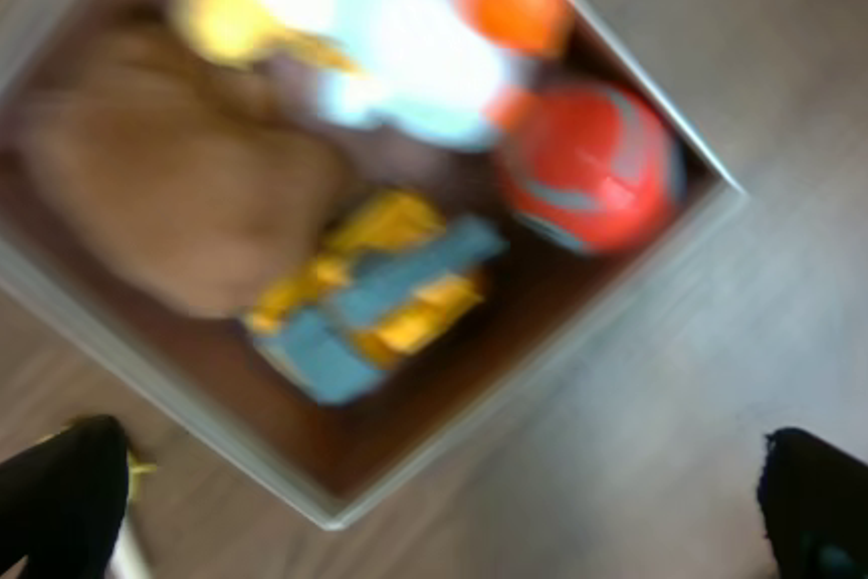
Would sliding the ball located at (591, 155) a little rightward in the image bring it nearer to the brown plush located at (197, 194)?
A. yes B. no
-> B
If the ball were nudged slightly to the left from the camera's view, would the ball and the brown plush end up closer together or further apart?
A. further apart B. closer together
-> B
